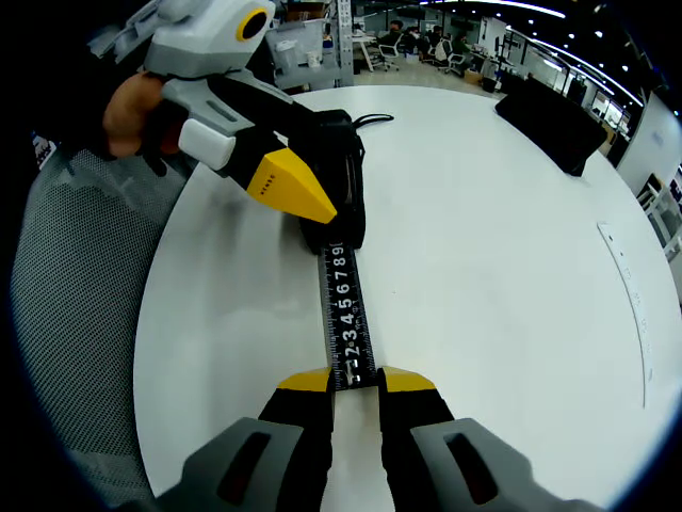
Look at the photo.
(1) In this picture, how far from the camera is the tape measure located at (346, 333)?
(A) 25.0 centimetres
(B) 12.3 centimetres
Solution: (B) 12.3 centimetres
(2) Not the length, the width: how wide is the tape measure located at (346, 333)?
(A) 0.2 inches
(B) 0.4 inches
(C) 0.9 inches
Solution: (C) 0.9 inches
